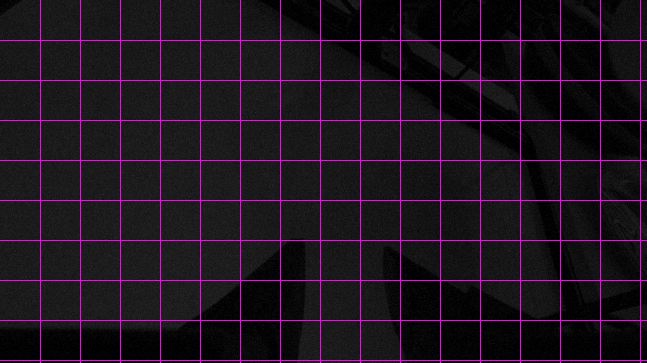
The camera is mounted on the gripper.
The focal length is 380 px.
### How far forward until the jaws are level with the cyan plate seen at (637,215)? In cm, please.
The along-axis distance from the fingertips to the cyan plate seen at (637,215) works out to 21.9 cm.

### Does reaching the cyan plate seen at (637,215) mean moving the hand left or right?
With the gripper as reference, the cyan plate seen at (637,215) sits to the right.

